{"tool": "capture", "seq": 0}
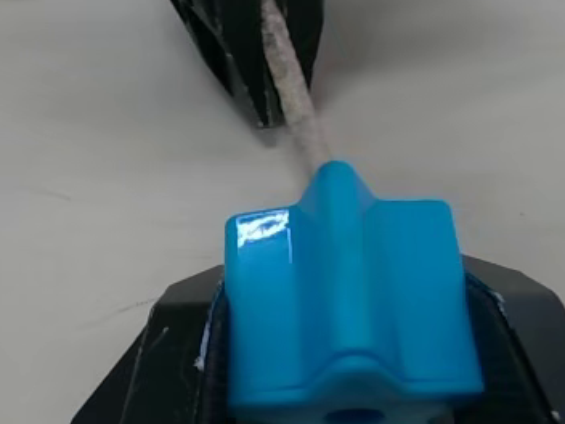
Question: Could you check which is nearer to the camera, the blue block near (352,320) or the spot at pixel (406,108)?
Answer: The blue block near (352,320)

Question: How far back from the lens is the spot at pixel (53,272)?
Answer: 10.8 cm

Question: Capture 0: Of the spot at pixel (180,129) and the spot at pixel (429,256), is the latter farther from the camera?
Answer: No

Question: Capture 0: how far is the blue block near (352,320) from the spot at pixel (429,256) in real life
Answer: 1.6 cm

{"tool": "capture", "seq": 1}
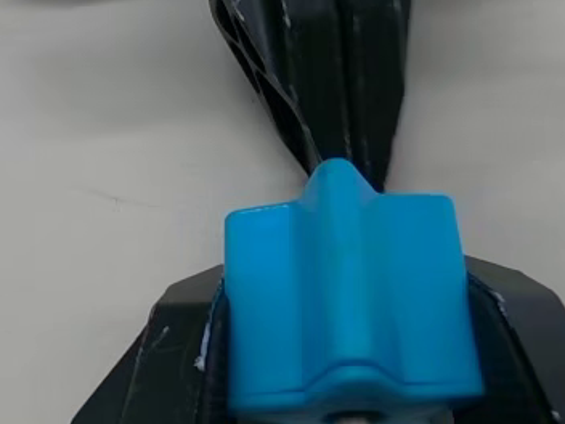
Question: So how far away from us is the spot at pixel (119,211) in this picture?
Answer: 11.6 cm

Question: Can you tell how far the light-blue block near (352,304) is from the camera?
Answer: 7.3 cm

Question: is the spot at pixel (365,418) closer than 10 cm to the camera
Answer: Yes

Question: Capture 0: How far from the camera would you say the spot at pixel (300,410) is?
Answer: 7.6 cm

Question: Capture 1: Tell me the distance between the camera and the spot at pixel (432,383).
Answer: 7.2 cm

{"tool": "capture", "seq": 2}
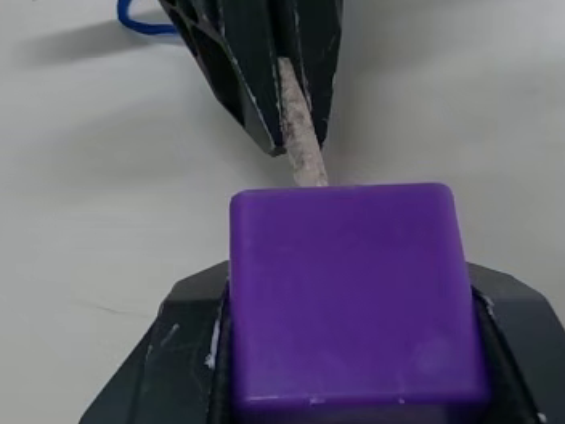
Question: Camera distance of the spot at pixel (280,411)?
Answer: 6.8 cm

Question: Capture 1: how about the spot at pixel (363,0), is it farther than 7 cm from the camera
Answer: Yes

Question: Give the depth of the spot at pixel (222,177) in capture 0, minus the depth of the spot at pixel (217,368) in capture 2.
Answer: 5.2 cm

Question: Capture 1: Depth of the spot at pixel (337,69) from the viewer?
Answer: 9.7 cm

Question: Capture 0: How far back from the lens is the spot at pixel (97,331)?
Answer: 10.2 cm

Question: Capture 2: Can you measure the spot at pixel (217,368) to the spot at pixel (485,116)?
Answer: 8.6 cm

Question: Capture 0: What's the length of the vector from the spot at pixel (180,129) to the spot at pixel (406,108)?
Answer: 4.4 cm

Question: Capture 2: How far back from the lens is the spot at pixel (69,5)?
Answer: 17.8 cm

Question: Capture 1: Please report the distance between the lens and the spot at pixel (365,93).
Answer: 9.8 cm

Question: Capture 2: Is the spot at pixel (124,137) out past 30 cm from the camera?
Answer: No

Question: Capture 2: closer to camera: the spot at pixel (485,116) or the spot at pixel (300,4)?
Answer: The spot at pixel (300,4)

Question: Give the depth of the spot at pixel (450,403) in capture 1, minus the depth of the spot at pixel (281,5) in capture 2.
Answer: -2.8 cm

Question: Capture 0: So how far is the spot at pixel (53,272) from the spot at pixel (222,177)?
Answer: 3.4 cm

